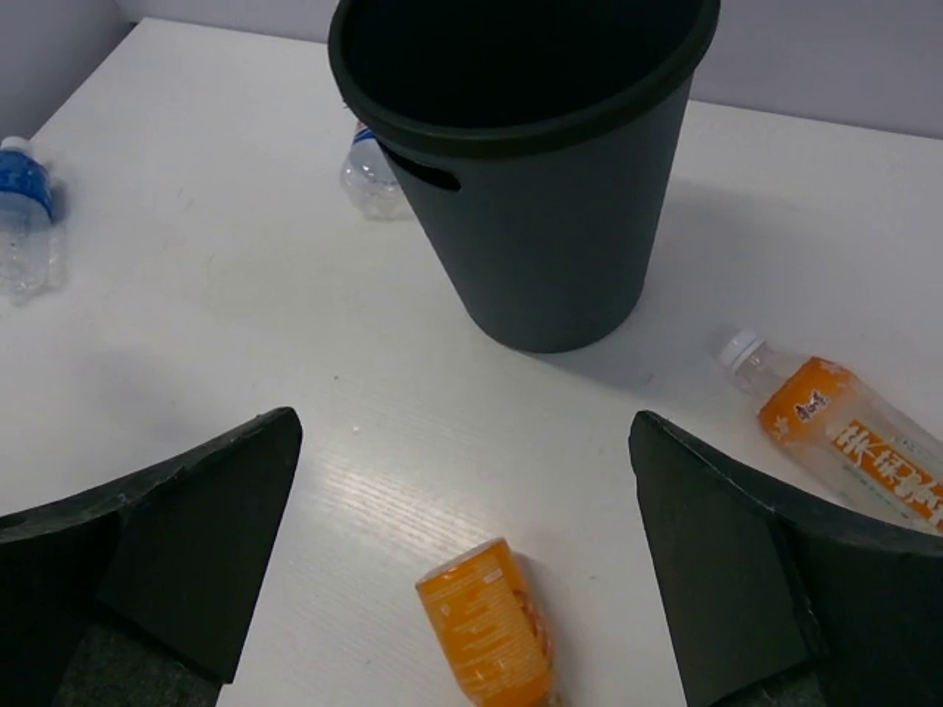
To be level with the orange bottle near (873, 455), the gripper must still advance 8.7 cm.
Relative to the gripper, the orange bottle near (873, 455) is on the right.
